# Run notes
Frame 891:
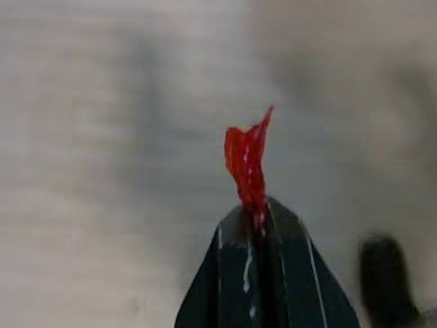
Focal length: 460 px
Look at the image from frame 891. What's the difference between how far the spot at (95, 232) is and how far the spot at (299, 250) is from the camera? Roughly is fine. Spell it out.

Fifty centimetres.

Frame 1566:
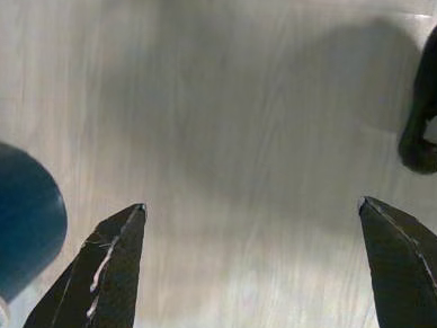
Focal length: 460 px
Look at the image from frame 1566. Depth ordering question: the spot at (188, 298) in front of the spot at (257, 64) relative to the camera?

Nope.

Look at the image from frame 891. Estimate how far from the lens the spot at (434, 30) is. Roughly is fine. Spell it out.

Sixty-six centimetres.

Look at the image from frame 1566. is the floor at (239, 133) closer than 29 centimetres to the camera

Nope.

